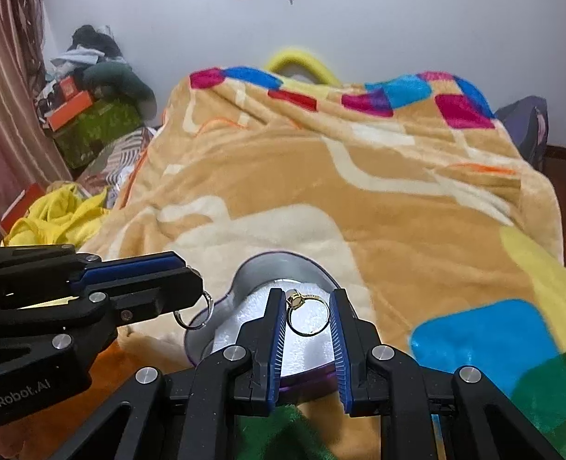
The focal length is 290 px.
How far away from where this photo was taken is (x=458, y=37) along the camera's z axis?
34.04 inches

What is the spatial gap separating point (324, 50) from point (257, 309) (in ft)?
4.261

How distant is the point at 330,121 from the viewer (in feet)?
1.647

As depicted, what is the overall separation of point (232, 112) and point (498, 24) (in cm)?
124.3

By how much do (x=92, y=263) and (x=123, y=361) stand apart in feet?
0.352

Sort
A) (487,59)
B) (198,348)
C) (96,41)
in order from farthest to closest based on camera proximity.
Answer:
(96,41) > (487,59) > (198,348)

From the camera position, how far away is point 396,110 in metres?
0.541

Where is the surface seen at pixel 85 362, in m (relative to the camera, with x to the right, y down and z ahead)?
(-0.062, 0.041, 0.067)

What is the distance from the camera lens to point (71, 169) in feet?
4.854

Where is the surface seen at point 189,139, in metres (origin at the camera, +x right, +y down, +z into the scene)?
(-0.186, -0.177, 0.526)

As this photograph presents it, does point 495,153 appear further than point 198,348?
Yes

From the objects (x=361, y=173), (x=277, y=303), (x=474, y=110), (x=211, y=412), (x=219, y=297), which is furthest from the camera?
(x=474, y=110)

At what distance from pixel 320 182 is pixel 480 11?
1.283 metres

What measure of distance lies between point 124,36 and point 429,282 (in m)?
1.909

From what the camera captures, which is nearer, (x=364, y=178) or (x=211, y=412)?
(x=211, y=412)

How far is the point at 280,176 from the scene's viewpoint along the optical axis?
27.9 cm

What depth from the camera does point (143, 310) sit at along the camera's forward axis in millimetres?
101

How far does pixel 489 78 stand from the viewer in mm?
936

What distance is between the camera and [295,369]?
0.454 feet

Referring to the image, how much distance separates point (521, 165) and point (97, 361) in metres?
0.588

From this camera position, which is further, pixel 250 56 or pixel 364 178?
pixel 250 56

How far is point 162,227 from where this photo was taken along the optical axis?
28.7 centimetres

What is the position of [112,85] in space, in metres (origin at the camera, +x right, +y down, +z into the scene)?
(-0.995, -0.819, 1.282)
